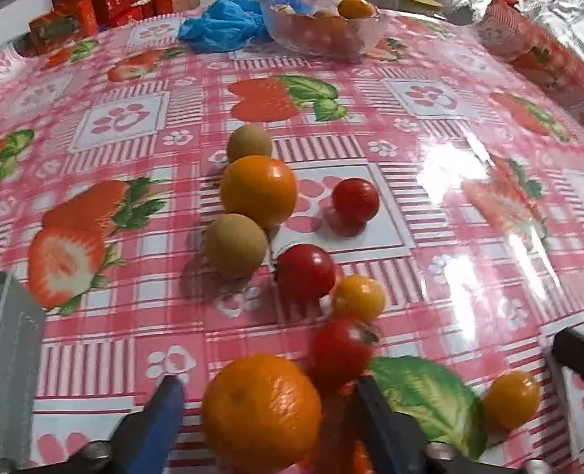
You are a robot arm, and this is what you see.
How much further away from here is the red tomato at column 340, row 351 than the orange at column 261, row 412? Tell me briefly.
That's about 27 mm.
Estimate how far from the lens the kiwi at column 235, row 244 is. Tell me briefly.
Around 138 mm.
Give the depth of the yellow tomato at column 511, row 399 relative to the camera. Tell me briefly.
Around 104 mm.
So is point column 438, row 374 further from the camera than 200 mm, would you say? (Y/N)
N
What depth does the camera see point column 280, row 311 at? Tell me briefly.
142 mm from the camera.
